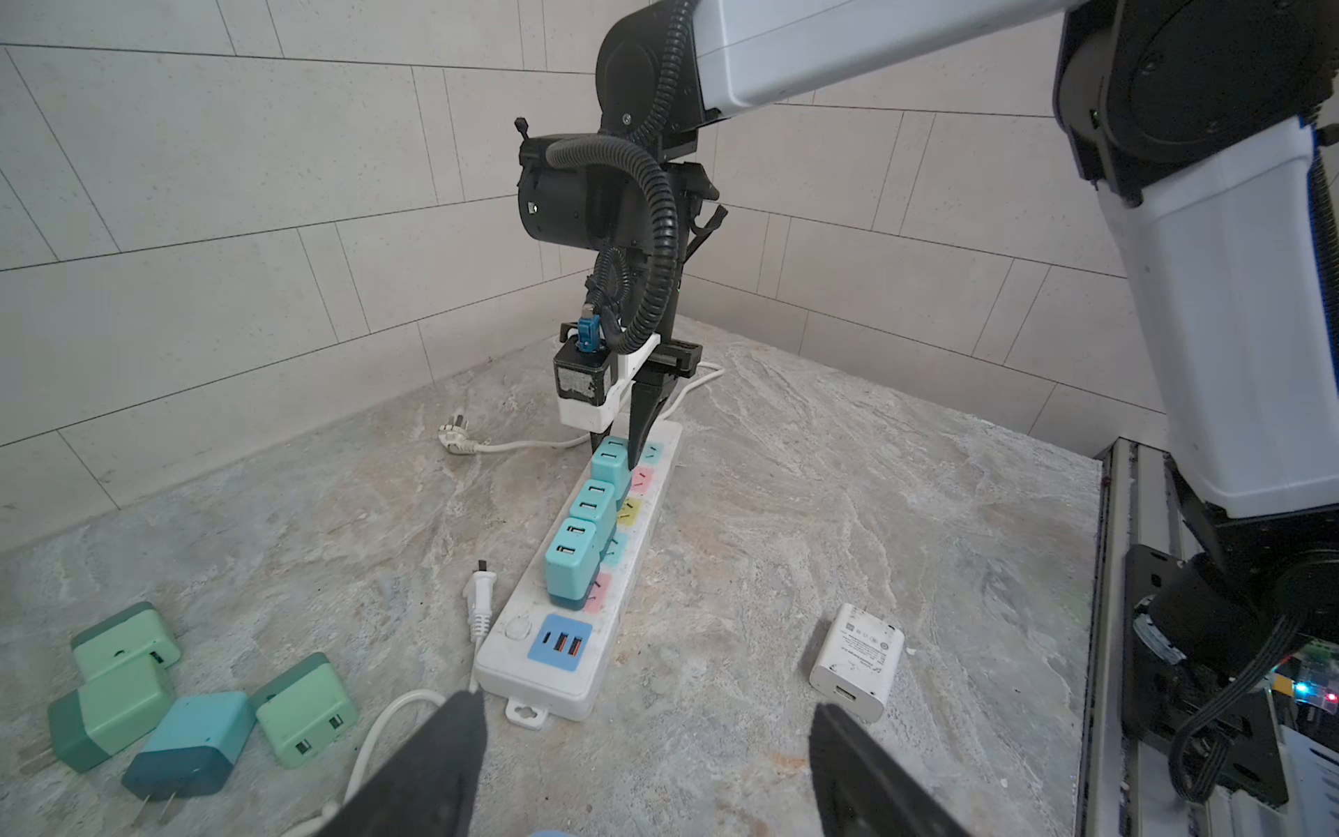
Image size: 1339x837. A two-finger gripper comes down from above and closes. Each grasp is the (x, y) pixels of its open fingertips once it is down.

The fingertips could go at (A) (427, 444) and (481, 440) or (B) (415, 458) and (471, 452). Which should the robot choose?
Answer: A

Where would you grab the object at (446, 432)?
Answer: [[461, 464], [468, 416]]

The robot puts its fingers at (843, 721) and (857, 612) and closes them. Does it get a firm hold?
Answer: Yes

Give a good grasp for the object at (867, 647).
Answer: [[808, 637], [905, 693]]

